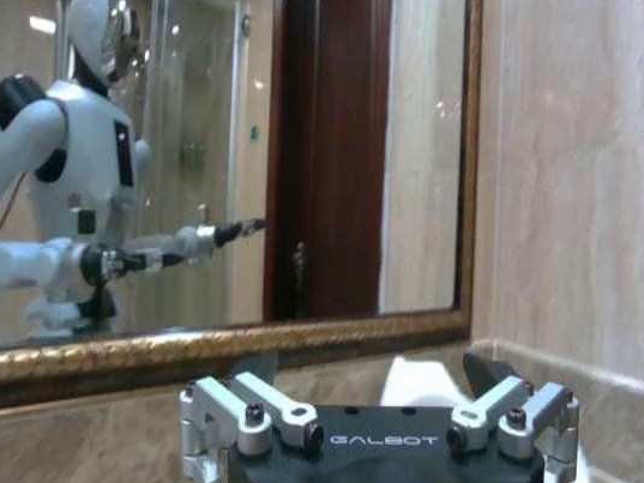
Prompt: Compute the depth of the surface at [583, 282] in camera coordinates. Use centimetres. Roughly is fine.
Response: 65

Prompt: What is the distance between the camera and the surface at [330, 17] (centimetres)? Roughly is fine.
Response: 154

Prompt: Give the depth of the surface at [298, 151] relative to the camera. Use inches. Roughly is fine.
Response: 66

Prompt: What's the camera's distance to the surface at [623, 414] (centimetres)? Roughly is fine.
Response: 58

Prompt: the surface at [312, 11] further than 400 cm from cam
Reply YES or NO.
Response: NO.

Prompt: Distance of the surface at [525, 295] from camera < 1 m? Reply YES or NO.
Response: YES.

